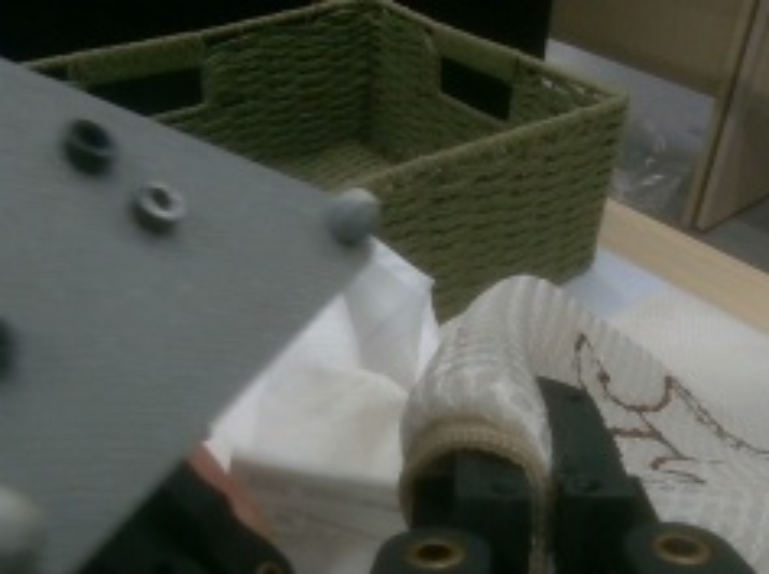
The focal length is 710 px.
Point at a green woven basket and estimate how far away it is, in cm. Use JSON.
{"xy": [326, 105], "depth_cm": 56.7}
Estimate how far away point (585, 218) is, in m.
0.457
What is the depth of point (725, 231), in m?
2.006
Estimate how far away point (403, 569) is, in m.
0.068
